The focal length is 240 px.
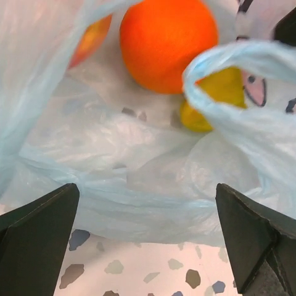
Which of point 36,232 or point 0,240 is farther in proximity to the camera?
point 36,232

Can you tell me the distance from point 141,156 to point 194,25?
0.359 ft

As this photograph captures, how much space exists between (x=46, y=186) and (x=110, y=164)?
5.1 centimetres

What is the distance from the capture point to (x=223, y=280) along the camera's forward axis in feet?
0.755

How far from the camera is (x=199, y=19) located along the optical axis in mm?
163

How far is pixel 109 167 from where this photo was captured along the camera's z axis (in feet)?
0.653

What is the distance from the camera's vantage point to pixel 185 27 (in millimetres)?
159

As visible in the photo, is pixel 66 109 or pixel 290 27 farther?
pixel 66 109

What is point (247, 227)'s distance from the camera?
9.6 centimetres

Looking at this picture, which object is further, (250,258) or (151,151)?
(151,151)

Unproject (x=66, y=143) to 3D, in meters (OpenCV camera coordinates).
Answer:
(-0.062, -0.003, 0.188)

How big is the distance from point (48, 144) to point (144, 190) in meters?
0.086

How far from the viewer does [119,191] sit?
0.191 metres

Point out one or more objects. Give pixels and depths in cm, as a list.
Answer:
- orange fruit (167,37): 16.0 cm

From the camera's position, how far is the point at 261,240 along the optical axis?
0.083 m

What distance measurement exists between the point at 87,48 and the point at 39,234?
12.3 centimetres

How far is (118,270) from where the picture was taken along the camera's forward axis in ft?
0.632

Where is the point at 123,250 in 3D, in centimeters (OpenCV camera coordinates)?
(-2.0, 8.4, 19.6)
